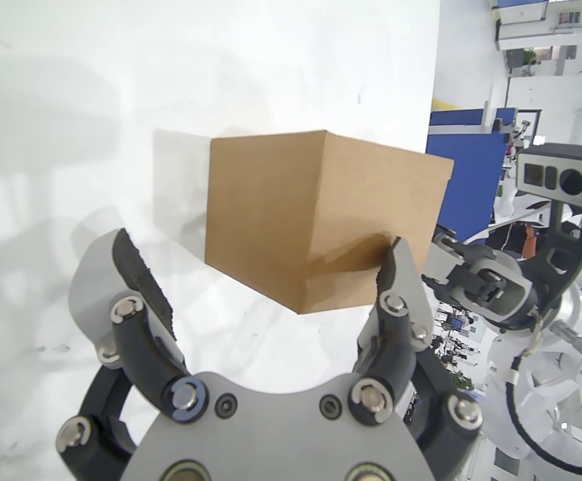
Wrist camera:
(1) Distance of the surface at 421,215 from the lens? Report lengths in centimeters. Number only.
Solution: 13.8
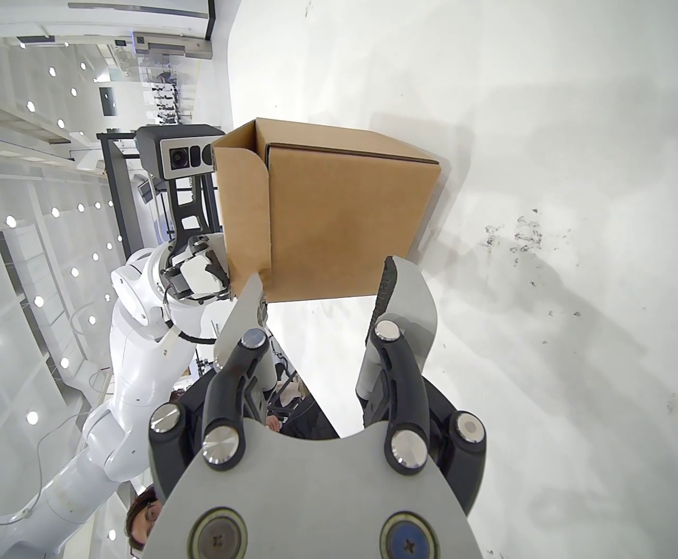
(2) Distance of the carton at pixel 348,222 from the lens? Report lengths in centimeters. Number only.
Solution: 12.3
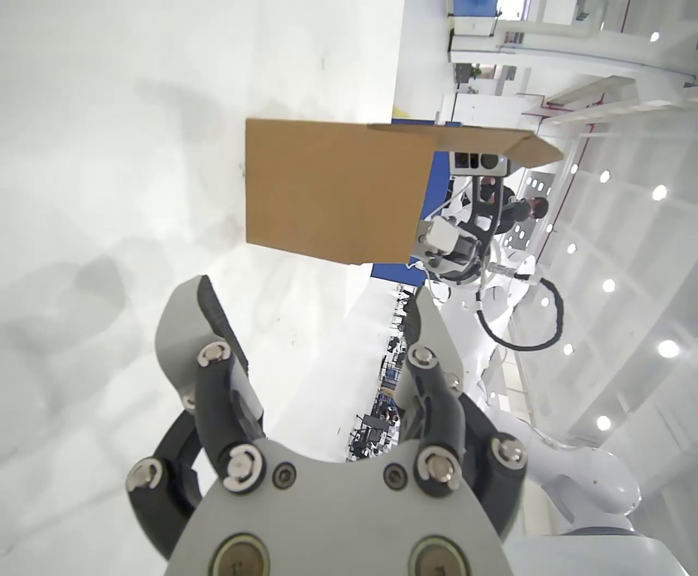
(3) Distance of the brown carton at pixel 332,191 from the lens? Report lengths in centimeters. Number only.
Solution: 15.9
